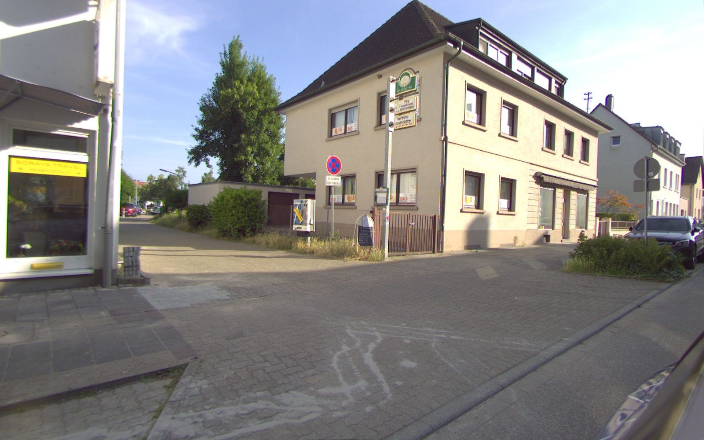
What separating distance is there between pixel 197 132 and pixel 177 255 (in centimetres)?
2414

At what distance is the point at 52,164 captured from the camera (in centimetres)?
572

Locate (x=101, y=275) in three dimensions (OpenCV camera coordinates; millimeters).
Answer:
(-4103, 958, 6075)

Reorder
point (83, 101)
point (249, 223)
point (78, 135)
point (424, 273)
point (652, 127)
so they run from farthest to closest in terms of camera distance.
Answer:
point (652, 127) > point (249, 223) > point (424, 273) > point (78, 135) > point (83, 101)

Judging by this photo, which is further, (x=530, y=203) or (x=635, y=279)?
(x=530, y=203)

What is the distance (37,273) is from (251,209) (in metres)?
10.4

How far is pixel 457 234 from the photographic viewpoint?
13.4m

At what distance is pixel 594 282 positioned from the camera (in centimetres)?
821

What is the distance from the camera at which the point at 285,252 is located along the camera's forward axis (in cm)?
1153

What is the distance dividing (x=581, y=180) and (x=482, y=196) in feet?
32.6

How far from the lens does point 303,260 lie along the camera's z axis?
9.90 m

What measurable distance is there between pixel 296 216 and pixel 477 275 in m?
6.38

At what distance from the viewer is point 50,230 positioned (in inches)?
252

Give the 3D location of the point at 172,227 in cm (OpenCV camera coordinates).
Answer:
(-1088, 71, 2261)

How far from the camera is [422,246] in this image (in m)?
13.3

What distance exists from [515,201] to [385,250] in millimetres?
7755

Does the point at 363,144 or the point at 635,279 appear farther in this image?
the point at 363,144

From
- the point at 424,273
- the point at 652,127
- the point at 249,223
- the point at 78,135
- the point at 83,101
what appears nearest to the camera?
the point at 83,101

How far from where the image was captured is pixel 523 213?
1662cm

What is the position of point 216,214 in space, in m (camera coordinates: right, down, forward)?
(-5.81, -0.06, 16.17)

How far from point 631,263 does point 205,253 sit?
466 inches

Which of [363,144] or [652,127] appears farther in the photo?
[652,127]

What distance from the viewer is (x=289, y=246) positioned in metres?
12.6
